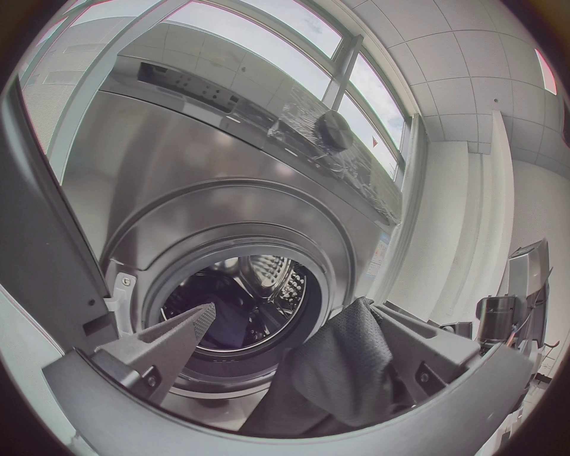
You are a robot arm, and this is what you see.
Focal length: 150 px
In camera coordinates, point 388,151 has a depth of 1.58 m.
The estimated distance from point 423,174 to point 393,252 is 1.35 m.
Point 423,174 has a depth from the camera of 1.74 m.
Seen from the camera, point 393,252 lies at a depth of 1.58 m.
